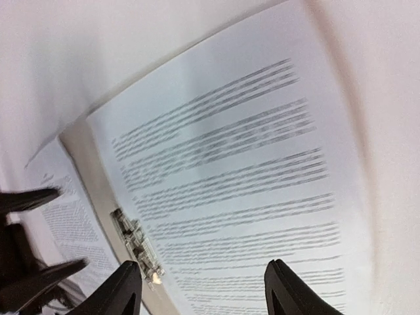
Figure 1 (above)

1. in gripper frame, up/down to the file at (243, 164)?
19 mm up.
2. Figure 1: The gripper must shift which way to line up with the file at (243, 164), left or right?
Right.
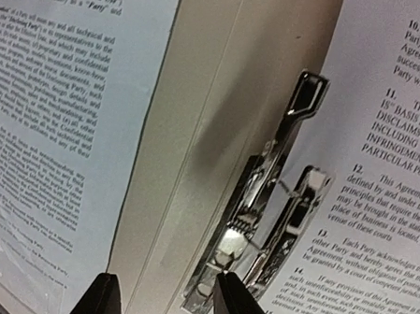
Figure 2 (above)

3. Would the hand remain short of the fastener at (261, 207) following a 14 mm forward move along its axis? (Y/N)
Y.
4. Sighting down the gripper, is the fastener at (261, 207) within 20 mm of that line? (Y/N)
N.
